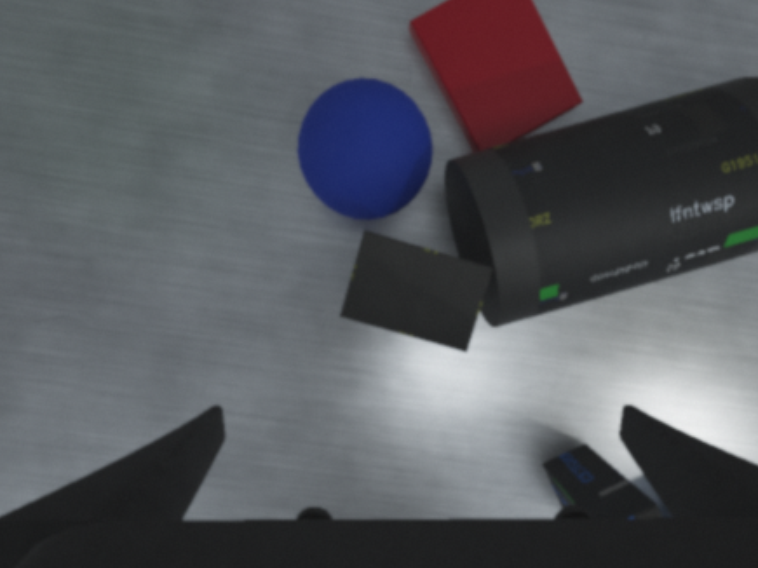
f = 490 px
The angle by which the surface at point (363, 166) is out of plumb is 67°.
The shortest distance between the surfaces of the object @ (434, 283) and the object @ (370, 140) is 0.3 inches.
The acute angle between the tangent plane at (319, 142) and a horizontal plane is 38°.
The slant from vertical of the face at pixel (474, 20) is 90°.
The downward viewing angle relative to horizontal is 88°.
